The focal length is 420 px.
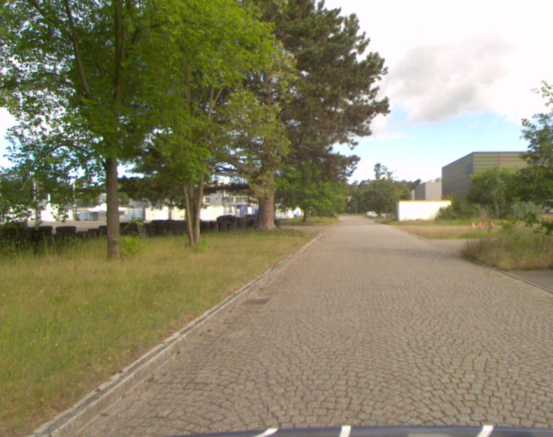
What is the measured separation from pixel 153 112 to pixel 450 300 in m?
7.51

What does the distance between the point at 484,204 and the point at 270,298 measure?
48.1 m

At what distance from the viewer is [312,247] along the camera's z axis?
20.0 metres

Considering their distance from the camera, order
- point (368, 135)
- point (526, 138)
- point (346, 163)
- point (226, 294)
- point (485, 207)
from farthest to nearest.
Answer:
point (485, 207), point (346, 163), point (368, 135), point (526, 138), point (226, 294)

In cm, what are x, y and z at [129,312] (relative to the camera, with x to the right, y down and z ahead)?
(-201, 134, 645)

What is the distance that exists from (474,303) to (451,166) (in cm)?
7462

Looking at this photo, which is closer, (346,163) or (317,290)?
(317,290)

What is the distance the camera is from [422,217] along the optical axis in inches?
1878

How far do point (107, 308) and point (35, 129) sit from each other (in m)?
6.17

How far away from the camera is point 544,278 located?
9707 mm

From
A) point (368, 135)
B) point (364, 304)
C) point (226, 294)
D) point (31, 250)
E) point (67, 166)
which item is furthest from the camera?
point (368, 135)

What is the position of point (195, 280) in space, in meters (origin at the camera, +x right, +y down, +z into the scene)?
(-1.56, 1.27, 9.07)

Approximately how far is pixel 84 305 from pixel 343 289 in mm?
4810

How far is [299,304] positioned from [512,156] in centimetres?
6266

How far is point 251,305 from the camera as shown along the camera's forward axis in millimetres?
8341

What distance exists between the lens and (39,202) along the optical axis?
1380 centimetres

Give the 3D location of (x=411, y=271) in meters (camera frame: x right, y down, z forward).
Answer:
(3.82, 1.48, 11.20)

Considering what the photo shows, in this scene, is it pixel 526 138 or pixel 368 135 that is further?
pixel 368 135

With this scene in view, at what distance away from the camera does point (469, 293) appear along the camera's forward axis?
808cm

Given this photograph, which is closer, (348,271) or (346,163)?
(348,271)

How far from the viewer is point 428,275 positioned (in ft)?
34.6

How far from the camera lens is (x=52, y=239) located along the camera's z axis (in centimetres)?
1579

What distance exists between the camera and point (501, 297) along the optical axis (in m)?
7.72
